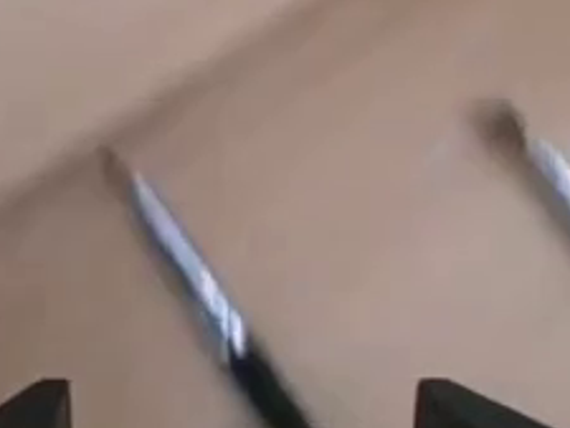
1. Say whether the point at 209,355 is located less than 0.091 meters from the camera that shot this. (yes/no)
No
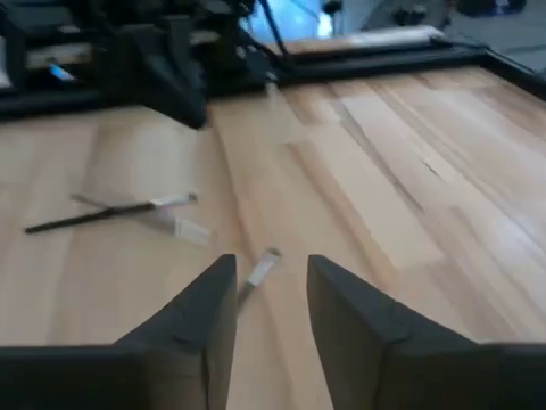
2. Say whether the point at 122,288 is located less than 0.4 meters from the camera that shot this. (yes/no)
Yes
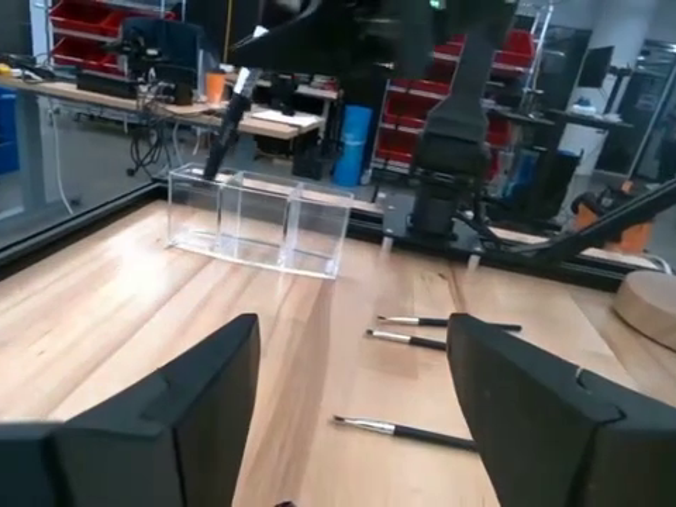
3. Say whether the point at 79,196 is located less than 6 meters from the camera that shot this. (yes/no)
Yes
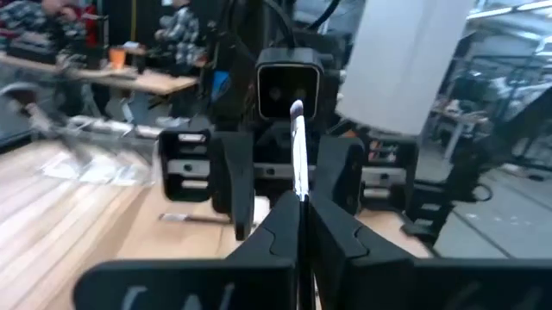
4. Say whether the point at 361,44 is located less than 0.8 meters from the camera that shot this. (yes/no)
Yes
